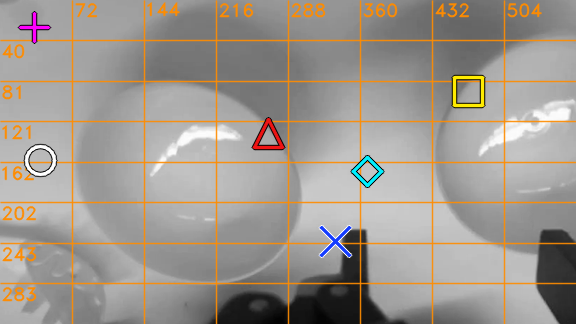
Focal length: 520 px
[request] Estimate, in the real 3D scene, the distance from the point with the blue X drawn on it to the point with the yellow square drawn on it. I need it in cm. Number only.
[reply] 9.2
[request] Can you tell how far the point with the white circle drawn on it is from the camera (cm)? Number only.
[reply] 24.4
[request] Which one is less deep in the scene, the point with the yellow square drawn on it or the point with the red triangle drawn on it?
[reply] point with the yellow square drawn on it
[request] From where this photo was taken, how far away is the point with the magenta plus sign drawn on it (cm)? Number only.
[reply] 21.8
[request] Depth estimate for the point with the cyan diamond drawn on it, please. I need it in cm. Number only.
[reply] 21.9
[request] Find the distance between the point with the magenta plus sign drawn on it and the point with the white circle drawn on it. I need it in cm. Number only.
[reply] 5.9
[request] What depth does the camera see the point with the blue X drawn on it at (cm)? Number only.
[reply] 23.7
